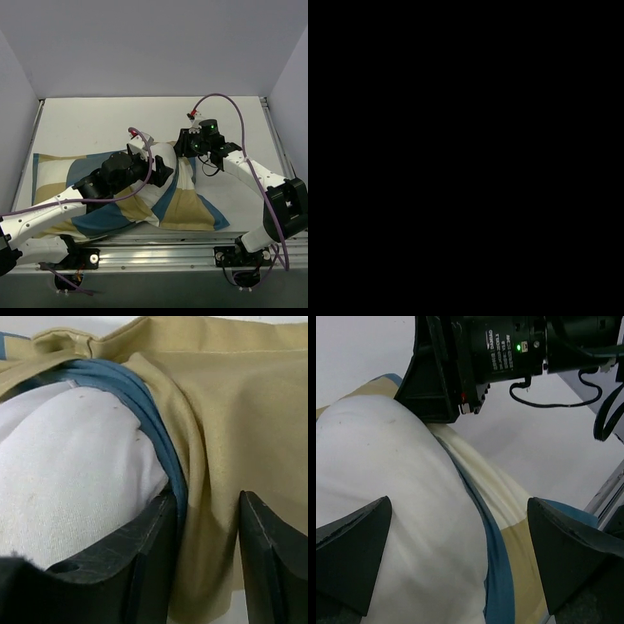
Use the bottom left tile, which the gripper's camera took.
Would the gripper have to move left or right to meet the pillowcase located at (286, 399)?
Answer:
right
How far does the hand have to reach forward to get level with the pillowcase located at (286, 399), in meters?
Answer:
0.063
